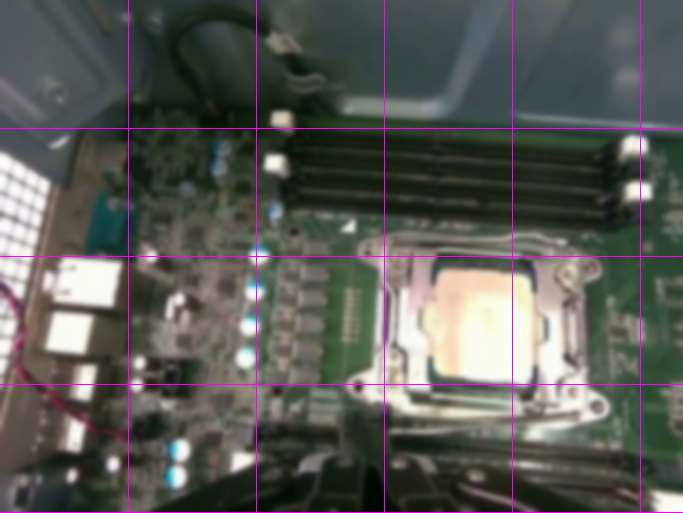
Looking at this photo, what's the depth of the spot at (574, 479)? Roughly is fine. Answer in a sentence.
Looking through the camera, the spot at (574, 479) is about 17 cm away.
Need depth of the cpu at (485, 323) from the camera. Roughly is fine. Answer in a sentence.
In this image, the depth of the cpu at (485, 323) is roughly 18 cm.
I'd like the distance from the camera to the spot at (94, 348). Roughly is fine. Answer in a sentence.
The picture puts the spot at (94, 348) at a depth of 16 cm.
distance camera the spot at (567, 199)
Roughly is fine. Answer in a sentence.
The spot at (567, 199) lies at roughly 19 cm from the camera.
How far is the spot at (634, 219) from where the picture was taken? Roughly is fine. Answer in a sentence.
From the lens, the spot at (634, 219) is about 18 cm away.
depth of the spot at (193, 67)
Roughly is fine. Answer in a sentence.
The estimated depth of the spot at (193, 67) from the camera is 18 cm.
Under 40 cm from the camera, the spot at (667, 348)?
Yes
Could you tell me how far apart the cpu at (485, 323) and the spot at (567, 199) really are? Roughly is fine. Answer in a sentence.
From the cpu at (485, 323) to the spot at (567, 199) it is 7 cm.
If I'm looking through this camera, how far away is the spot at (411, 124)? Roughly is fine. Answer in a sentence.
From the lens, the spot at (411, 124) is about 21 cm away.
